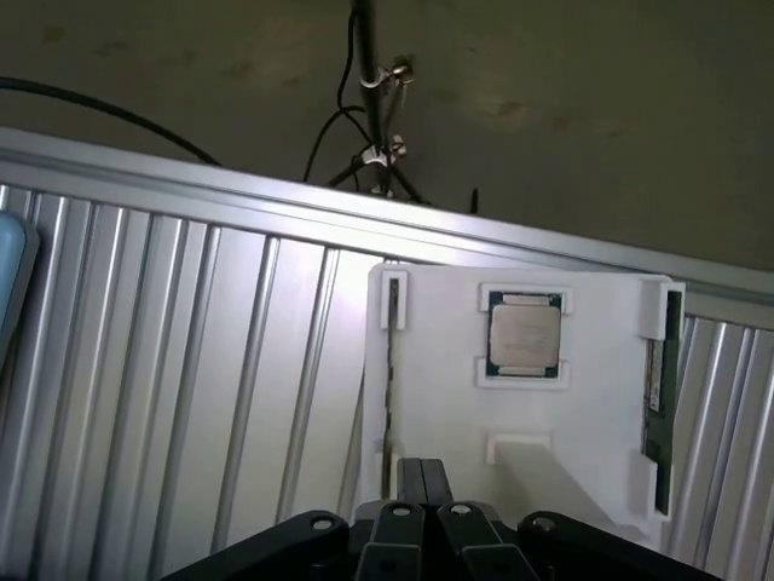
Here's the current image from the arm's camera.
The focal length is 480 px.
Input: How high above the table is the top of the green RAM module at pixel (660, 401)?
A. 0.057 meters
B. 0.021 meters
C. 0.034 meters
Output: C. 0.034 meters
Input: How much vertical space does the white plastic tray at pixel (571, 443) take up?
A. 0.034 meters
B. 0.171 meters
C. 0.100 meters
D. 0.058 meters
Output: C. 0.100 meters
